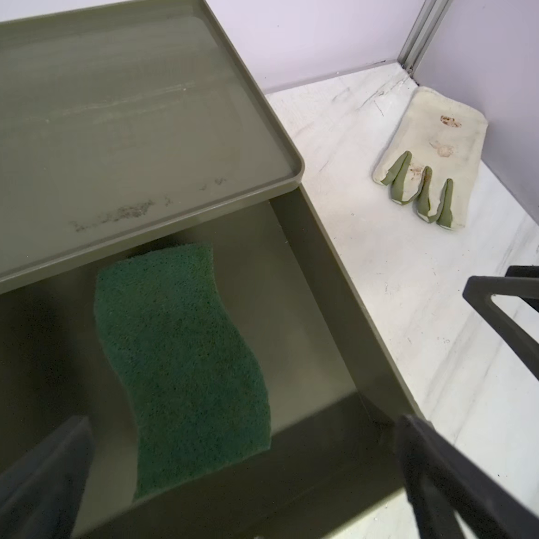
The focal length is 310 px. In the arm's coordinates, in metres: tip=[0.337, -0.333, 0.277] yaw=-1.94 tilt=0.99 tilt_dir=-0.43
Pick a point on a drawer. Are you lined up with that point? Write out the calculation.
Drawer: at (344, 301)
Going straight down, the gripper lands at: (235, 437)
Offset right in the picture ≈ 0.065 m
Offset up in the picture ≈ 0.068 m
Picture right, in the arm's axes = (cos(yaw), sin(yaw)) = (cos(-1.94), sin(-1.94)) = (-0.361, -0.933)
Picture up, in the arm's axes = (-sin(yaw), cos(yaw)) = (0.933, -0.361)
Move = offset right * picture right + offset up * picture up = 0.065 * (-0.361, -0.933) + 0.068 * (0.933, -0.361) = (0.040, -0.085) m
Goal = tip + move = (0.337, -0.333) + (0.040, -0.085) = (0.377, -0.418) m
Distance to move = sqrt(0.040^2 + (-0.085)^2) = 0.094 m
Lined up (within 0.02 m)? 0.094 >= 0.02, so no
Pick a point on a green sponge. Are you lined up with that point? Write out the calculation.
Green sponge: at (182, 348)
Going straight down, the gripper lands at: (235, 437)
Offset right in the picture ≈ -0.030 m
Offset up in the picture ≈ 0.039 m
Picture right, in the arm's axes = (cos(yaw), sin(yaw)) = (cos(-1.94), sin(-1.94)) = (-0.361, -0.933)
Picture up, in the arm's axes = (-sin(yaw), cos(yaw)) = (0.933, -0.361)
Move = offset right * picture right + offset up * picture up = -0.030 * (-0.361, -0.933) + 0.039 * (0.933, -0.361) = (0.047, 0.014) m
Goal = tip + move = (0.337, -0.333) + (0.047, 0.014) = (0.384, -0.319) m
Distance to move = sqrt(0.047^2 + 0.014^2) = 0.049 m
Lined up (within 0.02 m)? 0.049 >= 0.02, so no
